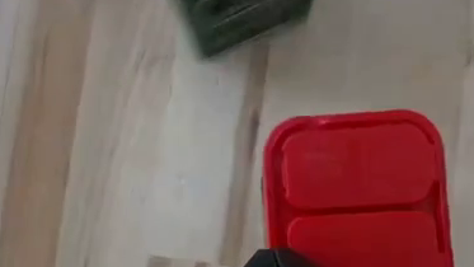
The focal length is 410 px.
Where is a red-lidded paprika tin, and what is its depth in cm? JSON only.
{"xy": [361, 218], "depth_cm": 10.8}
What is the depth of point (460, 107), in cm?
18.6
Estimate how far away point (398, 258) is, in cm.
10.7
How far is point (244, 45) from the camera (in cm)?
19.4
